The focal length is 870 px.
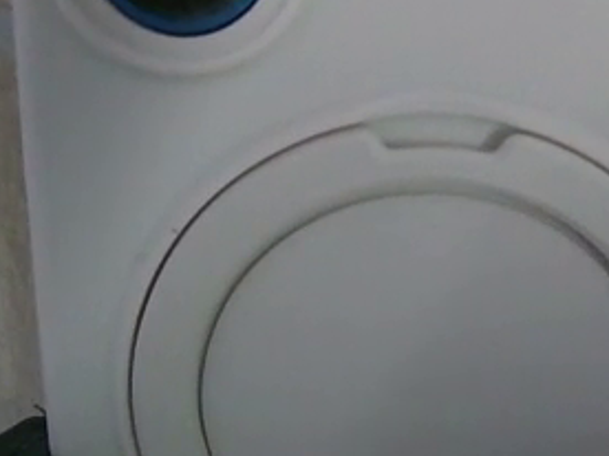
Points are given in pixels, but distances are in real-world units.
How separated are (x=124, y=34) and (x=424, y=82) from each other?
0.082ft

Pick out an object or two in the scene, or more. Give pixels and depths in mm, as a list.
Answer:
- white case [455,64]: 69 mm

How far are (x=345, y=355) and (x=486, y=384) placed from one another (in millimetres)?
13

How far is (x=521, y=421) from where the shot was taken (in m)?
0.077

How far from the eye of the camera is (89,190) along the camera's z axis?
7.6cm

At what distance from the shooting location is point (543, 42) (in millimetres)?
67

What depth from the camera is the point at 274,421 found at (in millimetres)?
80

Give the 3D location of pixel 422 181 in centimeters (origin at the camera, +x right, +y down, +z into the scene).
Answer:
(1.0, -0.4, 7.1)

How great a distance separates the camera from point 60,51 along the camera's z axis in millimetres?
73

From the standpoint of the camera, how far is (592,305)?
0.073m

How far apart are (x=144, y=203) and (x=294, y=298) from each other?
0.015m

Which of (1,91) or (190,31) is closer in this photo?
(190,31)

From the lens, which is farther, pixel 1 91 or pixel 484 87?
pixel 1 91

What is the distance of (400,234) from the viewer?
73mm

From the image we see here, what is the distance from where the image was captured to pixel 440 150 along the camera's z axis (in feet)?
0.232

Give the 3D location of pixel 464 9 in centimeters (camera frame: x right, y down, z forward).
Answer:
(1.3, -1.8, 6.7)
